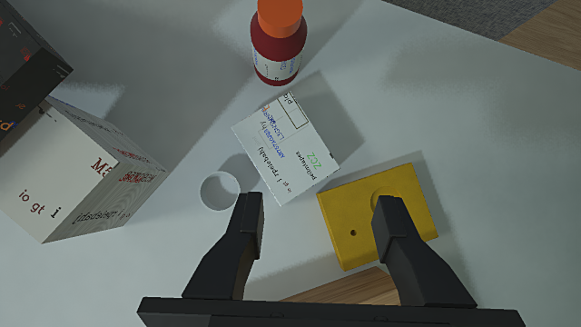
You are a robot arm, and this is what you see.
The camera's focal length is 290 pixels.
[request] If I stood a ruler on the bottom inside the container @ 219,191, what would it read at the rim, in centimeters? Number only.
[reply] 1.6
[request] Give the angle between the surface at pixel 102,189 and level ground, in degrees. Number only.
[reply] 90
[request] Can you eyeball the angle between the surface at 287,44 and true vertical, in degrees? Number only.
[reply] 26
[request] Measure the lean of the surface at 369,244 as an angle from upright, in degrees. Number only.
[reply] 90
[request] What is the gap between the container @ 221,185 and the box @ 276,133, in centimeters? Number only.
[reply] 1.9
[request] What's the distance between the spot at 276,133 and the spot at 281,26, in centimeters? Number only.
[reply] 8.2
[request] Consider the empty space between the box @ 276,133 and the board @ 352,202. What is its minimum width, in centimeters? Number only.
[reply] 0.8
